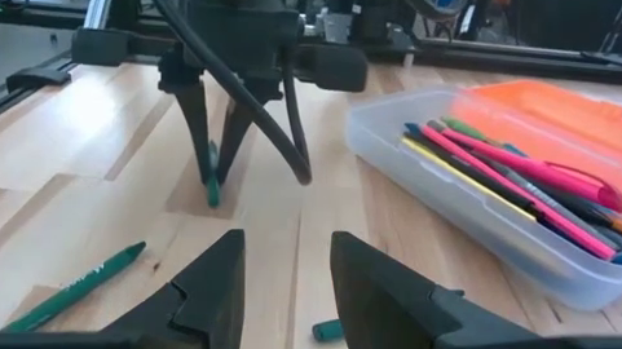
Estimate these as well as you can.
If this photo were rotated 90 degrees counterclockwise, would the green pen at (74, 292) be above or below the pink pen at (591, 189)?
=> Below.
Suppose the right side of the image were blacked out. Would the green pen at (74, 292) be hidden?
=> No.
Going by the picture, should the pink pen at (591, 189) be shifted right or left to make it less off-centre?
=> Left.
